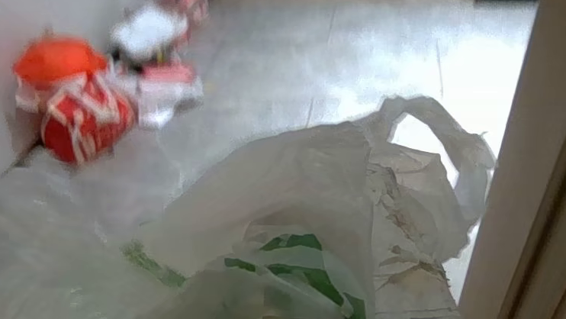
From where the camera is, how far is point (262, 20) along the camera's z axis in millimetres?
2098

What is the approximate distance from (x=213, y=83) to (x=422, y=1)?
1.013 meters

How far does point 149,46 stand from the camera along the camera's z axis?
1718mm

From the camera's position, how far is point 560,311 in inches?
17.45

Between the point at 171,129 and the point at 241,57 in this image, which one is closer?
the point at 171,129

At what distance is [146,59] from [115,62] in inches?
7.49

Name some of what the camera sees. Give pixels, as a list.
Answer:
- trash bag (156, 256)

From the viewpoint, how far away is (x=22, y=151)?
1.427 m

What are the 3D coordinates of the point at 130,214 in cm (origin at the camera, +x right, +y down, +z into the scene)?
(-38.1, 13.9, 124.6)

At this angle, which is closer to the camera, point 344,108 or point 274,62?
point 344,108

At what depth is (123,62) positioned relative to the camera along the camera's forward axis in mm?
1785

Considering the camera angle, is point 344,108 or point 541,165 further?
point 344,108

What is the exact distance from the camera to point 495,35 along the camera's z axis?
1.841m

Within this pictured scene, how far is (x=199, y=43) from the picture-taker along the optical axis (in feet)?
6.469

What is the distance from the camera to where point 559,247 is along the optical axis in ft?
1.447

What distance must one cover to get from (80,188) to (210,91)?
549mm

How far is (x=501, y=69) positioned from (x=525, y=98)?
124.1 cm

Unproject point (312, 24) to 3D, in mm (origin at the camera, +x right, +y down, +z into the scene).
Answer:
(120, -543, 2050)
